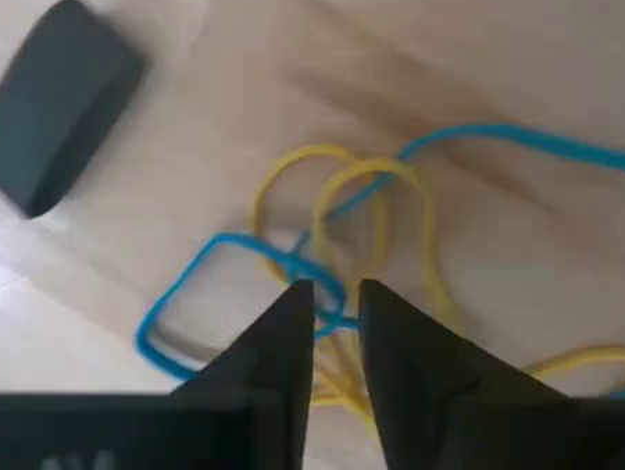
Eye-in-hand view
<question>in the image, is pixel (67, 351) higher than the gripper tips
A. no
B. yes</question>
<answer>A</answer>
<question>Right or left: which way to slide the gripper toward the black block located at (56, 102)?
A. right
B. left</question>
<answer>B</answer>
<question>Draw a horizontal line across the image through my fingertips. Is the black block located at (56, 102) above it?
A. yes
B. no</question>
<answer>A</answer>
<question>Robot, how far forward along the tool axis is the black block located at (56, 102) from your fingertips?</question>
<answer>1.3 cm</answer>
